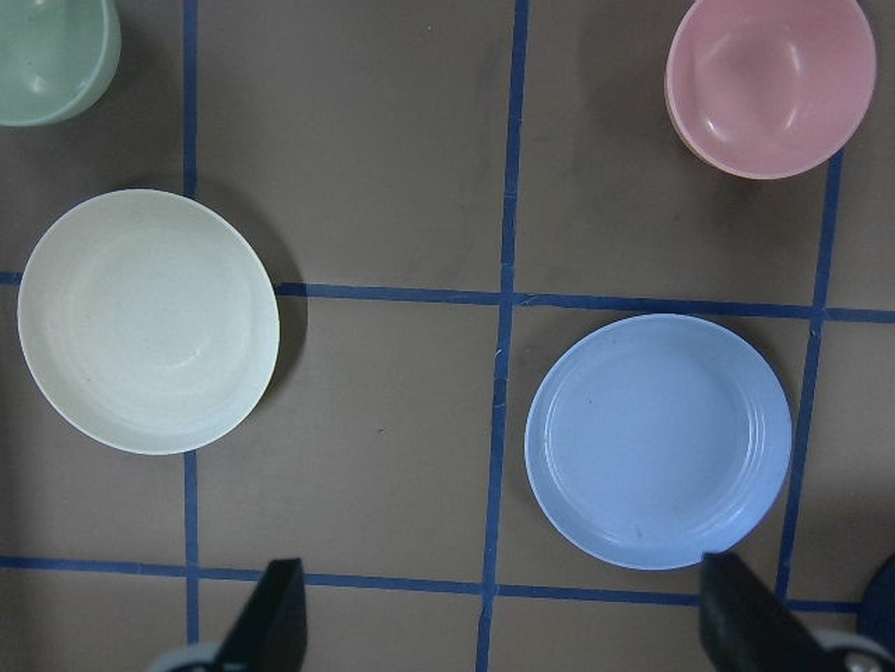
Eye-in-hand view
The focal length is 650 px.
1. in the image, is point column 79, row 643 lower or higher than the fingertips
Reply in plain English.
Point column 79, row 643 is lower in the image.
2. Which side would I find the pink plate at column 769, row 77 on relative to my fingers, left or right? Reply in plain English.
Horizontally, the pink plate at column 769, row 77 is offset from the gripper to the right.
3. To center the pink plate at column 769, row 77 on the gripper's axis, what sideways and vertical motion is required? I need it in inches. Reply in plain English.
Aligning the claw with the pink plate at column 769, row 77 in gripper coordinates takes 8.4 in to the right and 8.3 in up.
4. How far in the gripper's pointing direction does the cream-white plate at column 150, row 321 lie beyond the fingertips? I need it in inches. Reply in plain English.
Moving straight along its axis, the tool tip reaches the level of the cream-white plate at column 150, row 321 after 13.5 in.
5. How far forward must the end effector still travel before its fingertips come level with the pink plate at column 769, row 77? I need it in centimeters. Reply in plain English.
The remaining forward travel before the fingers are even with the pink plate at column 769, row 77 is 32.7 cm.
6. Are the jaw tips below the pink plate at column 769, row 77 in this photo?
Yes.
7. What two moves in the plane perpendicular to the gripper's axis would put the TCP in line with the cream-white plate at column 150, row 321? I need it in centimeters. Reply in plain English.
In gripper coordinates, pointing the fingers straight at the cream-white plate at column 150, row 321 calls for a shift of 24.6 cm to the left and 3.5 cm up.
